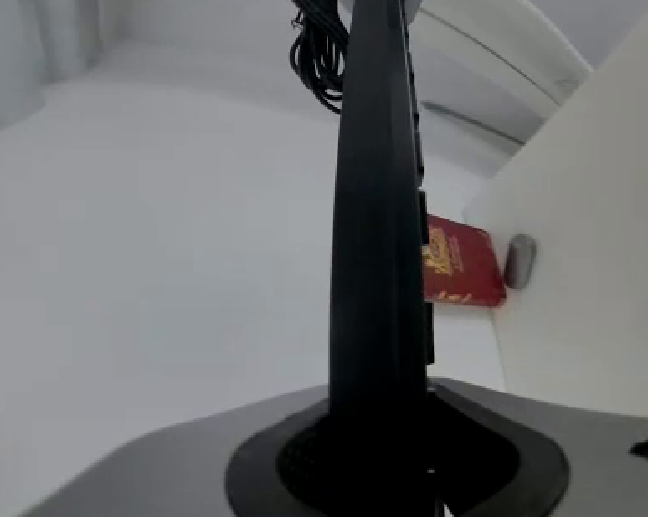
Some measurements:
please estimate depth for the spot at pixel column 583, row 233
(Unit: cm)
roughly 26.3 centimeters

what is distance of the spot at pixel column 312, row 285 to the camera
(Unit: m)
roughly 0.404 meters

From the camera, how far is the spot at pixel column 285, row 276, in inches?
roughly 15.8 inches

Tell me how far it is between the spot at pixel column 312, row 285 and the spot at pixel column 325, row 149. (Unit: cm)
roughly 34.0 centimeters

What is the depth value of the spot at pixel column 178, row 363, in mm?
roughly 311 millimeters

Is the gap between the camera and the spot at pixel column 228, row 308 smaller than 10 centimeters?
no

